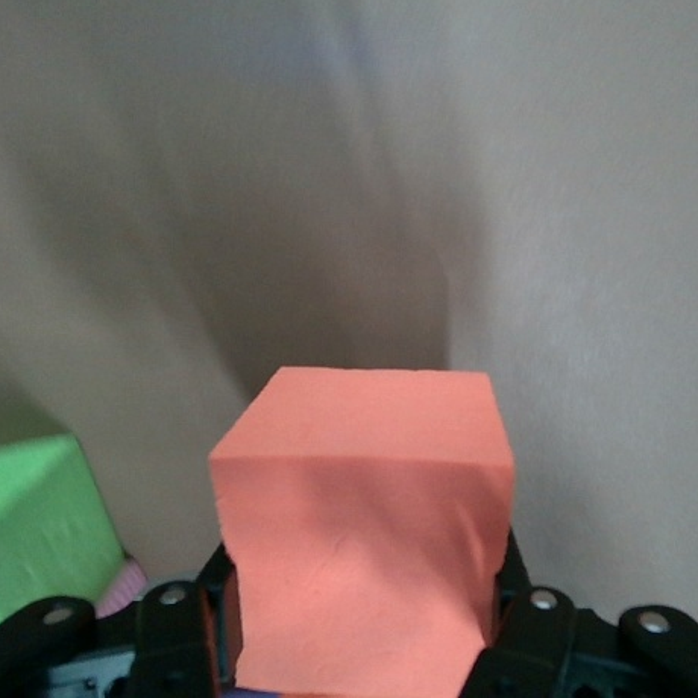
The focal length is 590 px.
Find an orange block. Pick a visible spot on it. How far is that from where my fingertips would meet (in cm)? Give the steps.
Where the fingertips would meet: at (374, 562), depth: about 16.4 cm
Orange block: at (364, 481), depth: about 11.4 cm
Forward = object depth - fingertip depth = 11.4 - 16.4 = -5.0 cm
Right of the fingertips: about 0.1 cm
Down from the fingertips: about -3.5 cm
Straight-line distance = sqrt(forward^2 + right^2 + down^2) = sqrt((-5.0)^2 + 0.1^2 + (-3.5)^2) = 6.1 cm
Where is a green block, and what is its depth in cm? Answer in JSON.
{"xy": [17, 527], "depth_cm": 18.6}
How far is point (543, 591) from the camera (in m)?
0.12
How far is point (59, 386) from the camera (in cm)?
21.1
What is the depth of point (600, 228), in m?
0.19
